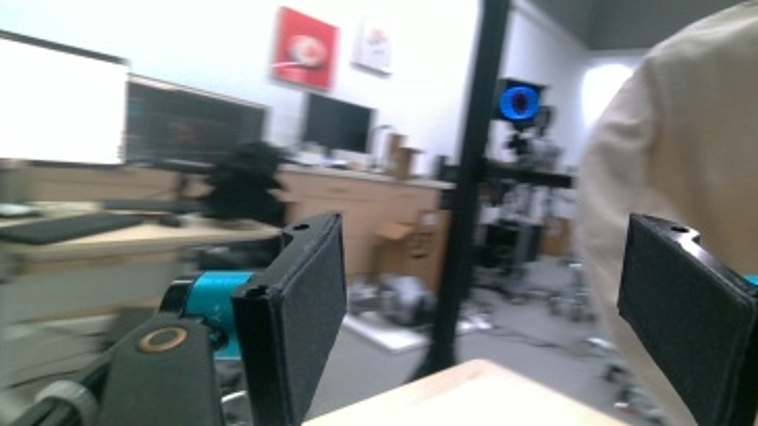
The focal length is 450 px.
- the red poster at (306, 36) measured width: 43.7cm.
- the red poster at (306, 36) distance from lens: 327.4cm.
